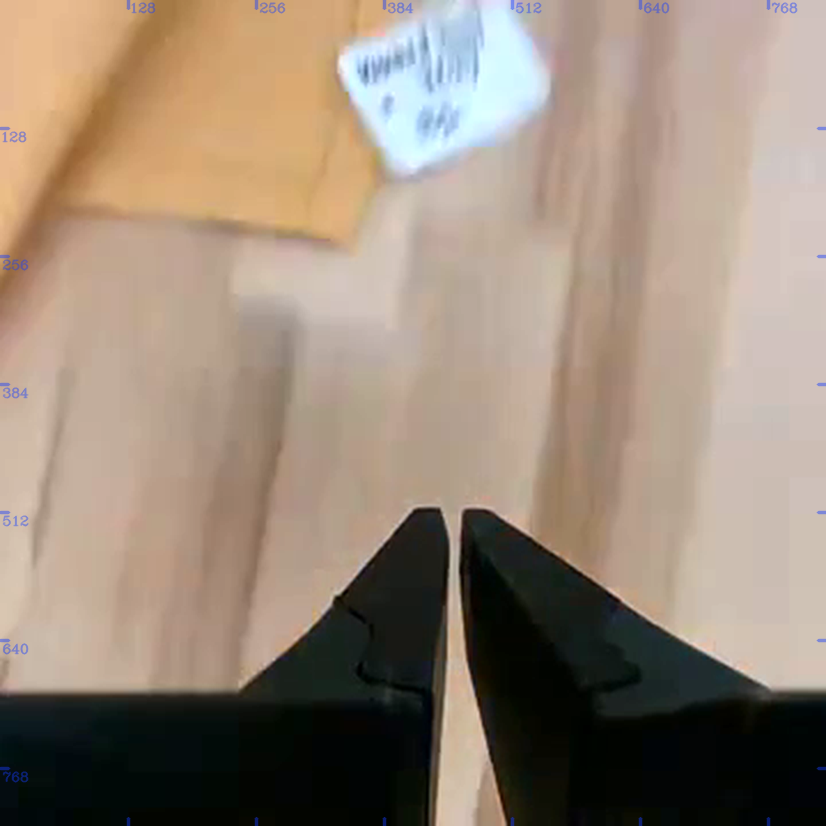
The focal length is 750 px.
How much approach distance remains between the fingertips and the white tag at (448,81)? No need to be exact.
113mm
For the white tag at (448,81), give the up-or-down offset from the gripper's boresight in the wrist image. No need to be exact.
72mm up
